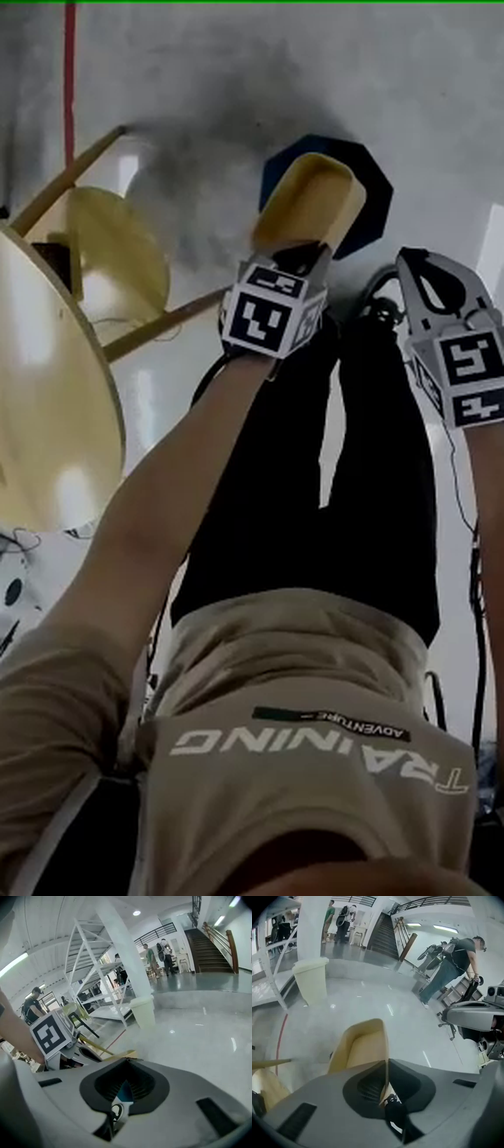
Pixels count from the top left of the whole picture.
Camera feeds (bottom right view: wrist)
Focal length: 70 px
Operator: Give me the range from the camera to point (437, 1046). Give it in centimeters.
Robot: Roughly 85.9 cm from the viewpoint.
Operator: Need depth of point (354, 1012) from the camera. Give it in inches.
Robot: About 30.3 in.
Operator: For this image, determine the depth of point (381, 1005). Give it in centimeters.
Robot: I'd say 95.6 cm.
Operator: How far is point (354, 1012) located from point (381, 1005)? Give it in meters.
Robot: Somewhere around 0.364 m.
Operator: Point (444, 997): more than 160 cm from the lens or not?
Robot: yes
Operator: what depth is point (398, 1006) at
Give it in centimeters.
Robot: Point (398, 1006) sits about 105.6 cm away.
